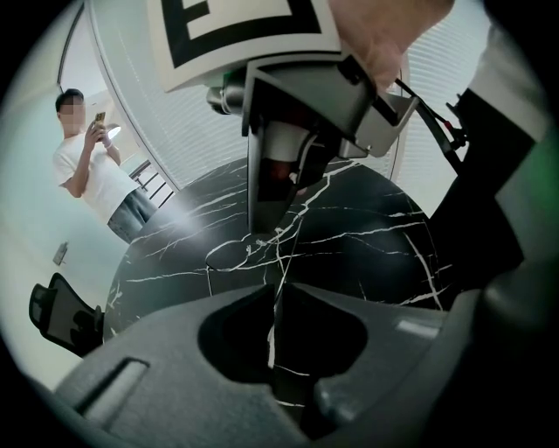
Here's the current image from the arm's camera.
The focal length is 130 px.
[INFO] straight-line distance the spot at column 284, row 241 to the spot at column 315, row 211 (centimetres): 6.7
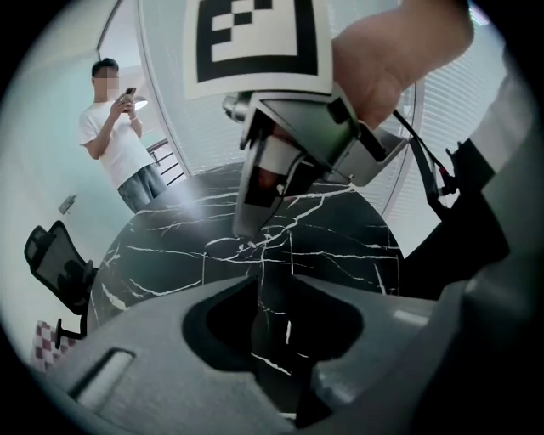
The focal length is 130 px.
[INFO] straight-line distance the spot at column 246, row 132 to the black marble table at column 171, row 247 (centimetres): 28.6
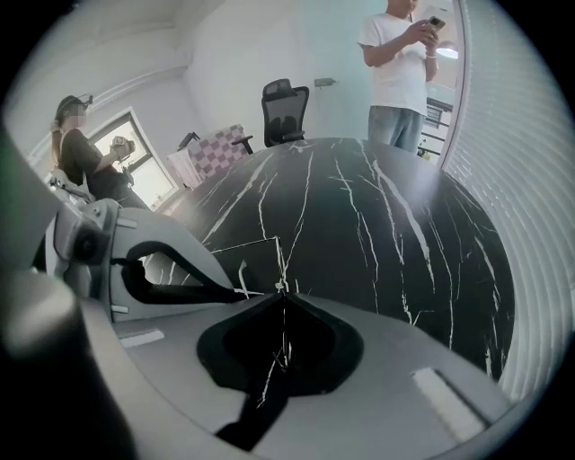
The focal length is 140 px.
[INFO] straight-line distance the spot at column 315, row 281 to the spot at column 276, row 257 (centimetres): 6.1
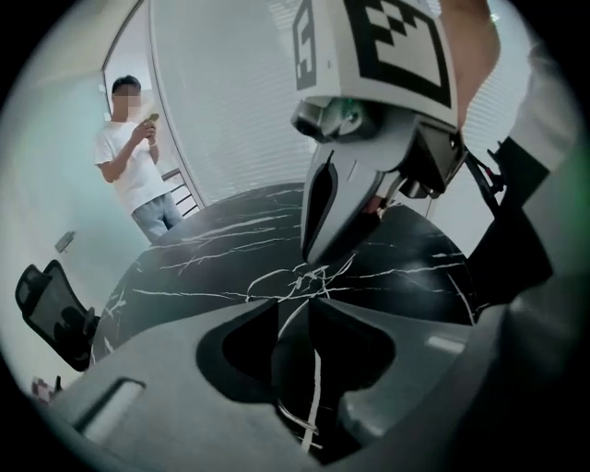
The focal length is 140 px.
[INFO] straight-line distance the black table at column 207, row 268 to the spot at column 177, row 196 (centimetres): 214.7
